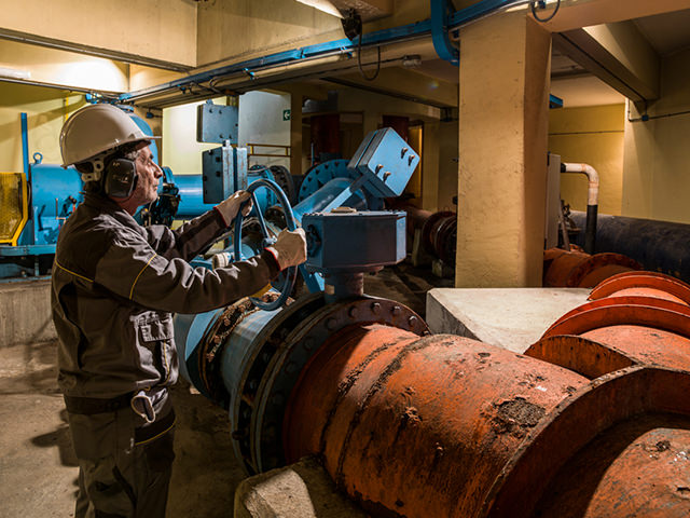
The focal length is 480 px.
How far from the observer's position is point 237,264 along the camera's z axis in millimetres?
1411

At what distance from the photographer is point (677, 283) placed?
6.29 feet

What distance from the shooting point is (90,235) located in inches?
53.0

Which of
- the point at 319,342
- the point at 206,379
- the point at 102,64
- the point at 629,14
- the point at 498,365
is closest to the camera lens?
the point at 498,365

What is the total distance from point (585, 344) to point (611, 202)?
11120 mm

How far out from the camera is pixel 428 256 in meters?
8.05

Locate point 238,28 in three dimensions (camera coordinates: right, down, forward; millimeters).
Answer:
(-1291, -2801, 5875)

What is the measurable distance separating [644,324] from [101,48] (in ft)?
19.4

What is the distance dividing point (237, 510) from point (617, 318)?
1135 millimetres

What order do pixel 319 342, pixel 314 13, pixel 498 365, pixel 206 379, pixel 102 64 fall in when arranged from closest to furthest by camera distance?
pixel 498 365
pixel 319 342
pixel 206 379
pixel 314 13
pixel 102 64

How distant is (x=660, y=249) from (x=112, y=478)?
15.8 ft

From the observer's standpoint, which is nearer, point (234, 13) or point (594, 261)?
point (594, 261)

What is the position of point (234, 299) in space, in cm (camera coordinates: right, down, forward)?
(-31, 11, 137)

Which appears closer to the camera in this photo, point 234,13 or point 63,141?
point 63,141

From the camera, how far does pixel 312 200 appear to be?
414cm

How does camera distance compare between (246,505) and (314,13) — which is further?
(314,13)

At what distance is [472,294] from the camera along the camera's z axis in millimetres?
3166

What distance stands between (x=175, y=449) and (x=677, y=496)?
2.51m

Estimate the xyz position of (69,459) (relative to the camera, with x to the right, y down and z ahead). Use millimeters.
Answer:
(-1440, 1046, 2526)

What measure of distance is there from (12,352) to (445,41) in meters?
4.57

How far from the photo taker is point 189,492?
226cm

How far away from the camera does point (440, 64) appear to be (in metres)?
6.93

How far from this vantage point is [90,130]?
4.91 feet
